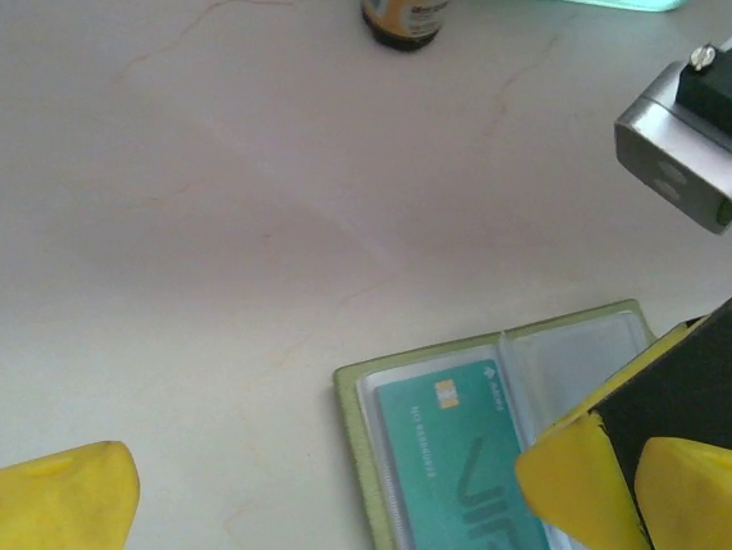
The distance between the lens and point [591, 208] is 10 in.
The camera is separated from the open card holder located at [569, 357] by 9 in.
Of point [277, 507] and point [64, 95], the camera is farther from point [64, 95].
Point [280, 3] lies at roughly 10 in from the camera.
